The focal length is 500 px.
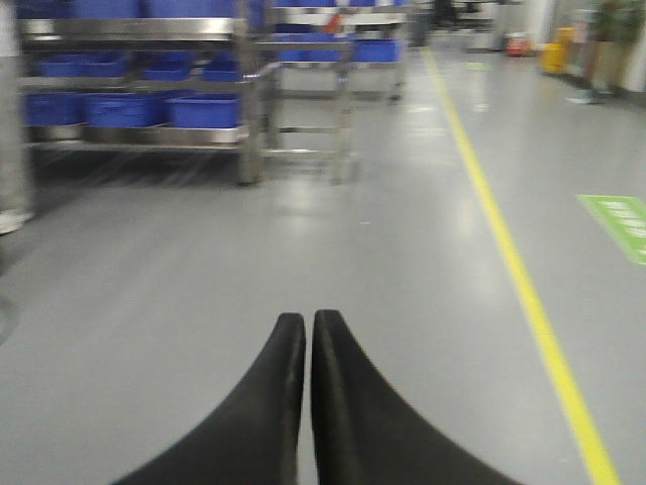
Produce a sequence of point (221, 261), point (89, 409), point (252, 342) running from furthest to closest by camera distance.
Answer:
point (221, 261) → point (252, 342) → point (89, 409)

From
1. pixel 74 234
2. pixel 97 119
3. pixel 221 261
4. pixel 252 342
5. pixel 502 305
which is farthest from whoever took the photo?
pixel 97 119

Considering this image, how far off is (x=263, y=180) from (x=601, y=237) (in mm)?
1744

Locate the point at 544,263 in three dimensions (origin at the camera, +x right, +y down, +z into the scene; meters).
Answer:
(0.927, 0.171, 2.020)

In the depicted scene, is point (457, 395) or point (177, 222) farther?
point (177, 222)

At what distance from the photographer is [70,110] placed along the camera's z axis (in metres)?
2.838

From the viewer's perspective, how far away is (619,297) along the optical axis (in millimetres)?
1790

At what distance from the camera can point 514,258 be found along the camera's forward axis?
6.751 ft

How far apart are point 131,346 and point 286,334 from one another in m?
1.595

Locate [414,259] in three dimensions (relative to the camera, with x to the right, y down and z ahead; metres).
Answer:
(0.415, 0.159, 2.057)

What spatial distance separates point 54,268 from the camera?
1.999 meters

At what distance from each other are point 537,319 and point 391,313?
48.0cm

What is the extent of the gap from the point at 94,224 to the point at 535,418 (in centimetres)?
201.2

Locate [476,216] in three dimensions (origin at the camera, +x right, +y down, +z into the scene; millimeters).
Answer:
(795, -19, 2438)

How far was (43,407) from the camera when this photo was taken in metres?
1.316

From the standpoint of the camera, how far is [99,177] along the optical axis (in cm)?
300.4

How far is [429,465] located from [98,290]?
1.973 metres

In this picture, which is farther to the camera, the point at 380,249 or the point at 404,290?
the point at 380,249

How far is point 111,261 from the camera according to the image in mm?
2049

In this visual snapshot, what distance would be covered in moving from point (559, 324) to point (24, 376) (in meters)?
1.644

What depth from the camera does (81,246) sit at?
218.2 cm

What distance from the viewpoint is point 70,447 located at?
1.197m

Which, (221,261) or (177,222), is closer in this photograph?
(221,261)
